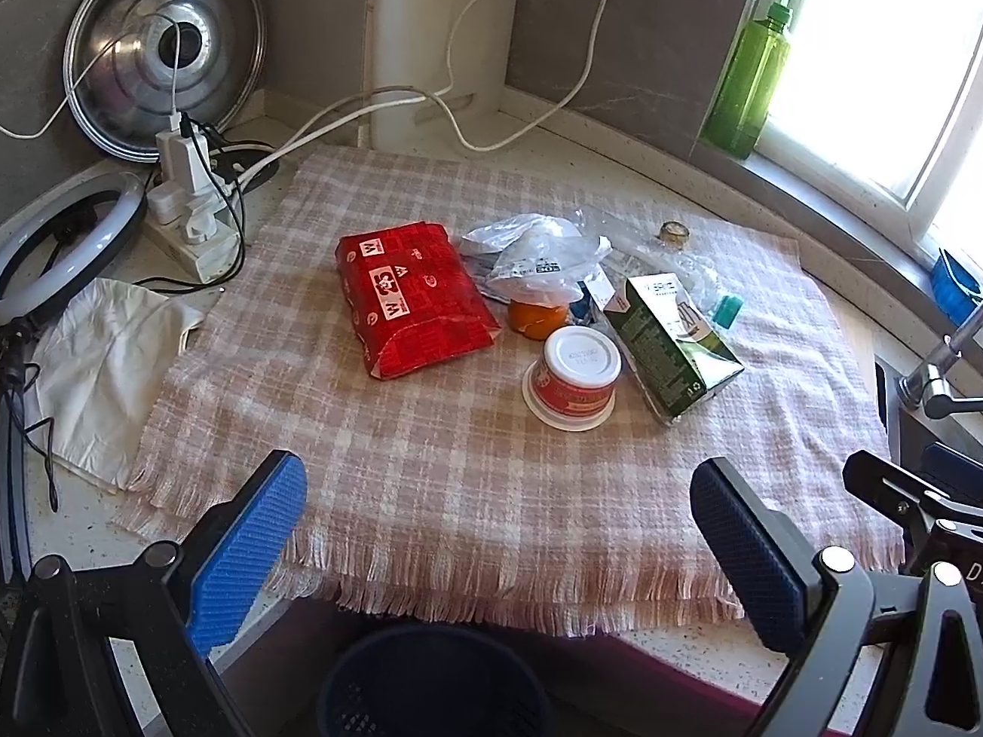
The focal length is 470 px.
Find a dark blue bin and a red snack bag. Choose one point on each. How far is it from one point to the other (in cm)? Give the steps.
Dark blue bin: at (436, 695), depth ≈ 48.7 cm
Red snack bag: at (413, 296), depth ≈ 33.1 cm
Difference in the image plane ≈ 52.4 cm
Depth difference = 48.7 - 33.1 = 15.6 cm
Straight-line distance = sqrt(difference in the image plane^2 + depth difference^2) = sqrt(52.4^2 + 15.6^2) = 54.7 cm
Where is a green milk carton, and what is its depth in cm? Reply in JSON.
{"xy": [673, 349], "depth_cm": 31.4}
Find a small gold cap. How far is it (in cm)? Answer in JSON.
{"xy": [675, 233], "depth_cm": 49.8}
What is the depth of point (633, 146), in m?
0.632
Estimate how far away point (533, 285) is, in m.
0.316
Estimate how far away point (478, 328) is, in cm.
32.8
